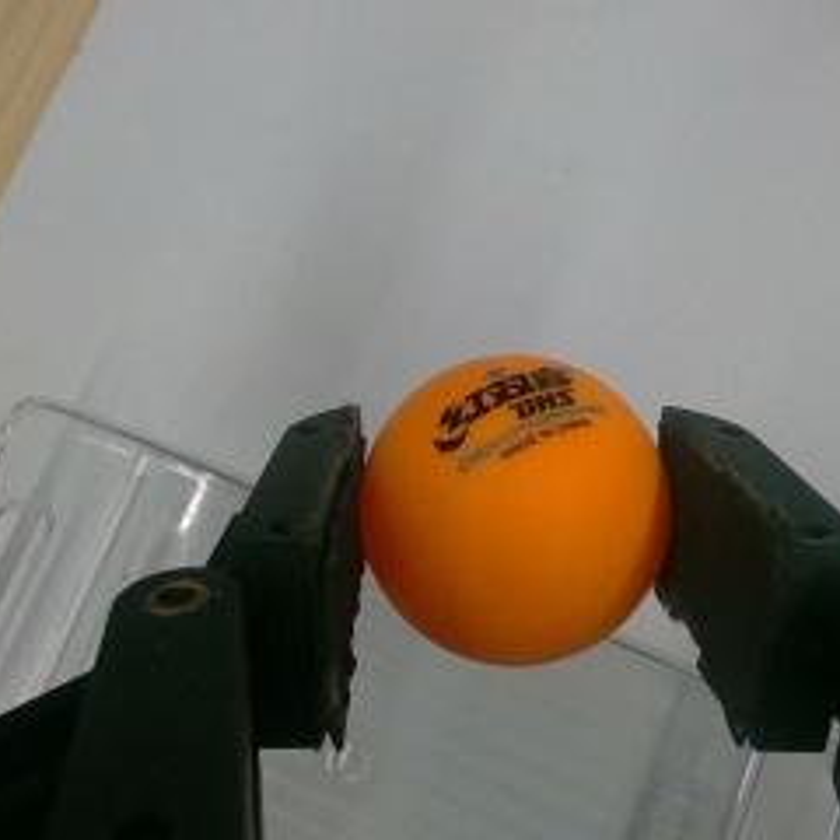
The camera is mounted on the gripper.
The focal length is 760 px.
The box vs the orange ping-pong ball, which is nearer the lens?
The orange ping-pong ball.
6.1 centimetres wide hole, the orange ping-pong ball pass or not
Yes.
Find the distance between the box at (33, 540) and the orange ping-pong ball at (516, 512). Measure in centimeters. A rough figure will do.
About 31 centimetres.
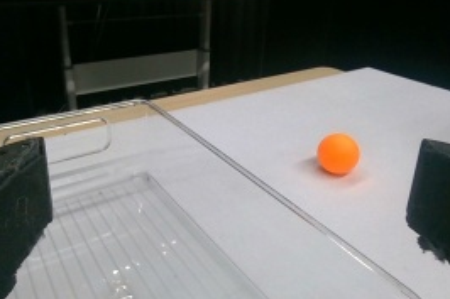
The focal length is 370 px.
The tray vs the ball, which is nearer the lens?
The tray.
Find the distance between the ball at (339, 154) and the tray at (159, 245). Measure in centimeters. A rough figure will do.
About 19 centimetres.
